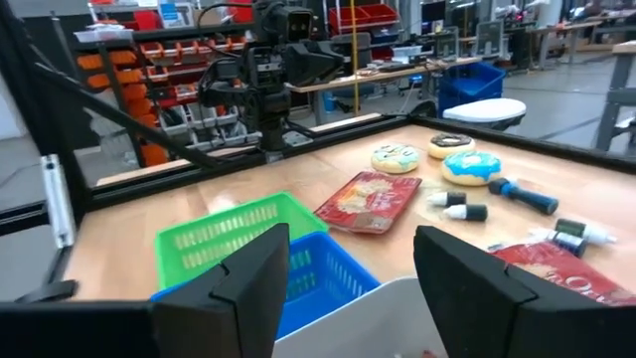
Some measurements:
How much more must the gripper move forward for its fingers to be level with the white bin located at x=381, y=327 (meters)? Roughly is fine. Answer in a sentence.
Depth-wise, along the approach, the white bin located at x=381, y=327 lies in front of the fingers by 0.06 m.
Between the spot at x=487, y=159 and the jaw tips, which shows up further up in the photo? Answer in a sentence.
In the photo, the spot at x=487, y=159 appears further up.
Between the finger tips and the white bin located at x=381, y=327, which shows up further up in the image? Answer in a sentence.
In the image, the finger tips appear further up.
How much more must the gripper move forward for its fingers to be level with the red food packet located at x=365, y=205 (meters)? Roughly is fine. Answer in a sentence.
Depth-wise, along the approach, the red food packet located at x=365, y=205 lies in front of the fingers by 0.30 m.
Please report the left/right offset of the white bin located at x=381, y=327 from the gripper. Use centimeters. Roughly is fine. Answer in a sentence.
With respect to the gripper tips, the lateral displacement of the white bin located at x=381, y=327 is 3 cm right.
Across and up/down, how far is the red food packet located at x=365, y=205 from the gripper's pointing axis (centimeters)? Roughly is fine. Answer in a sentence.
To line the gripper up with the red food packet located at x=365, y=205 in its own frame, it should move 5 cm right and 13 cm down.
